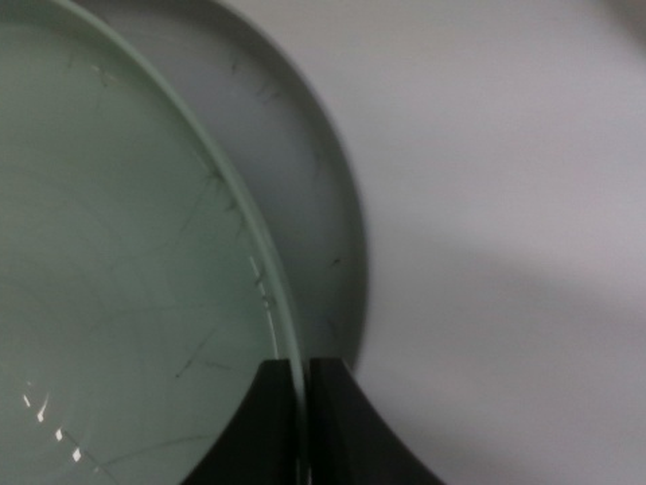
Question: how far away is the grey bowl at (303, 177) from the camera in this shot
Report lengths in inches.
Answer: The depth is 7.3 in.

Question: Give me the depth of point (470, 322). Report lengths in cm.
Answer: It's about 18.0 cm away.

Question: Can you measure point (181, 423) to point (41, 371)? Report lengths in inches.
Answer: The distance is about 1.4 in.

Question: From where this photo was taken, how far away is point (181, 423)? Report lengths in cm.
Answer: 13.8 cm.

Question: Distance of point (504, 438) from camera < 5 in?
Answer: nope

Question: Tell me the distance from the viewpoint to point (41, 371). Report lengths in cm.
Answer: It's 14.1 cm away.

